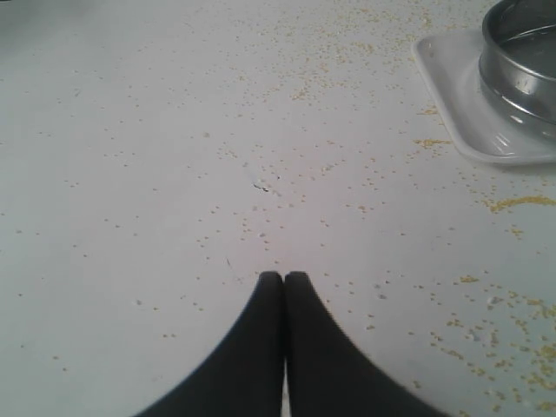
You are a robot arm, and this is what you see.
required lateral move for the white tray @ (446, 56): right
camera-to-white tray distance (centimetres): 42
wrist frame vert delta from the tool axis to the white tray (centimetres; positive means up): 5
